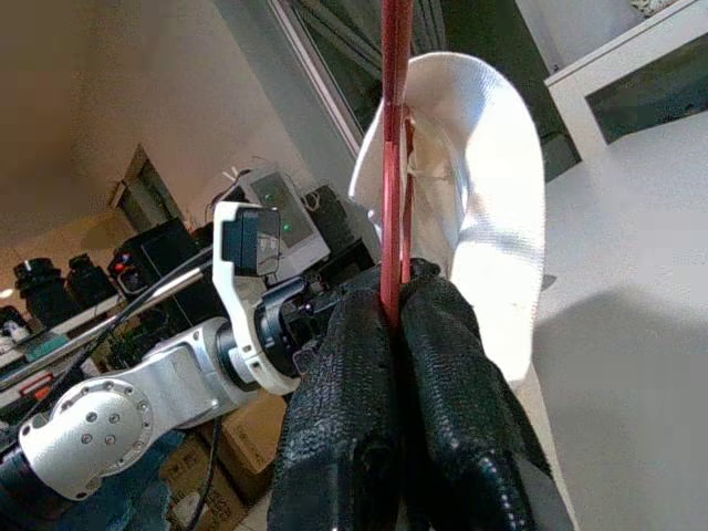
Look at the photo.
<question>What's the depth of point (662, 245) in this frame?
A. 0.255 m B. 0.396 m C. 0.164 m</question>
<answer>B.</answer>
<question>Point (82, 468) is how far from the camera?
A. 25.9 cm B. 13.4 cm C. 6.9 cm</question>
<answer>A.</answer>
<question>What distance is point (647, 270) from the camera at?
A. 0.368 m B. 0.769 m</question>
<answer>A.</answer>
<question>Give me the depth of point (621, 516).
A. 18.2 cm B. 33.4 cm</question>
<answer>A.</answer>
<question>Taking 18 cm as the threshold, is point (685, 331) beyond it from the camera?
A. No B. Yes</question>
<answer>B.</answer>
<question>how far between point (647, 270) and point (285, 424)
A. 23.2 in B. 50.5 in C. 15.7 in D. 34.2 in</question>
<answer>C.</answer>
